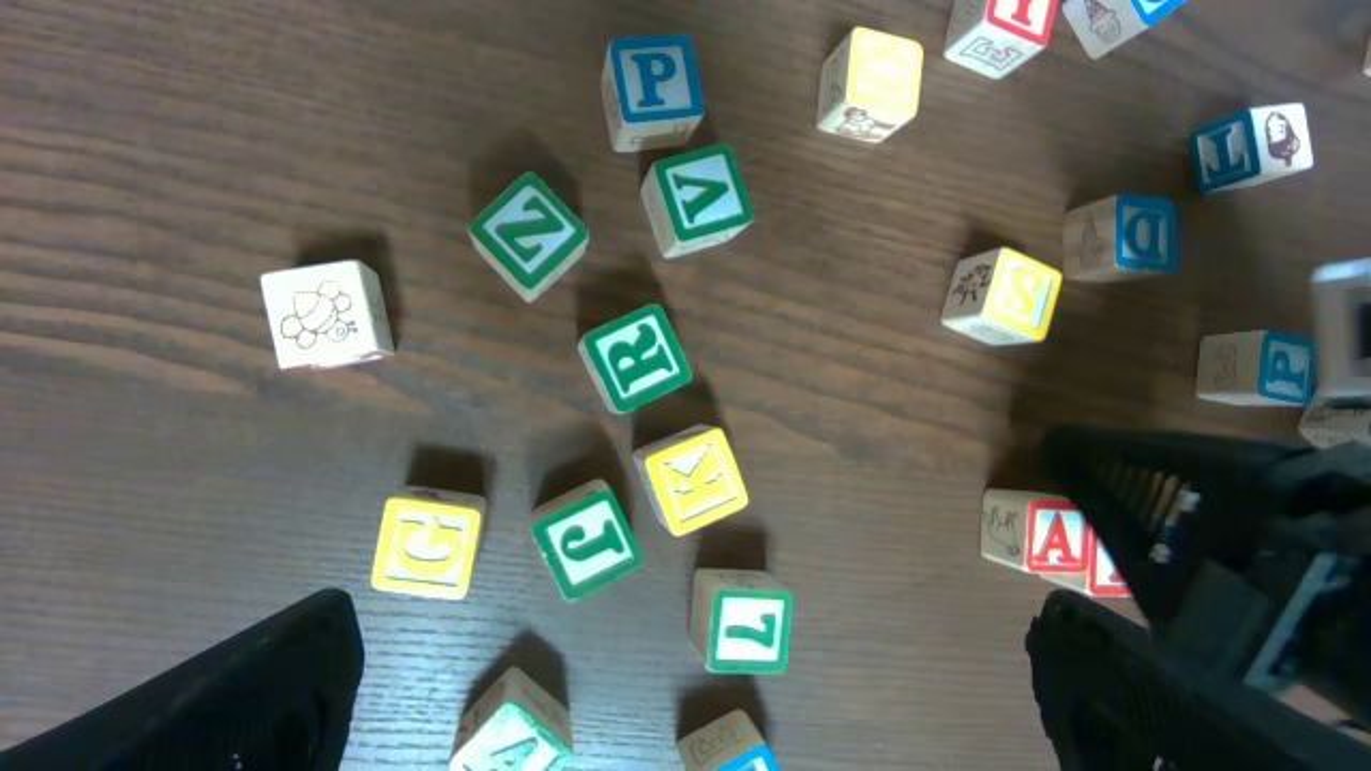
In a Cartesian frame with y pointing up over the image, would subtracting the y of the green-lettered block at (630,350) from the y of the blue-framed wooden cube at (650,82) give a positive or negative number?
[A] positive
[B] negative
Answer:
[A] positive
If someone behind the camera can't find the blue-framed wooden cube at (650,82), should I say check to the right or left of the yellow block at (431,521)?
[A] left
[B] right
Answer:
[B] right
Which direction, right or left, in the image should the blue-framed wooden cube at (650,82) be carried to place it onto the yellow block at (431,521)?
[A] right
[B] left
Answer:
[B] left
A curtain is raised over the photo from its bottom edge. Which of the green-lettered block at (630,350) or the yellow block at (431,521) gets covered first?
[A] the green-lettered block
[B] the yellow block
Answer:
[B] the yellow block
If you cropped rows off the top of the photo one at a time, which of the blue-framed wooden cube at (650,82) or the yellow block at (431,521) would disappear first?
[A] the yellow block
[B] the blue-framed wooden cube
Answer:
[B] the blue-framed wooden cube
